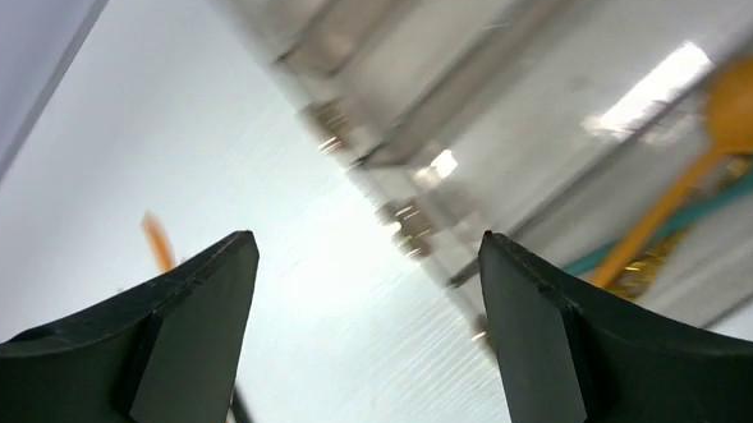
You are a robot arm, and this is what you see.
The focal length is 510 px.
- If this image were projected onto a see-through screen, is the orange spoon at (714,137) on the left or right for viewers on the projector's side?
- right
- Which direction, right or left, would you tug the orange spoon at (714,137) to get it farther from the middle of the image?
- right
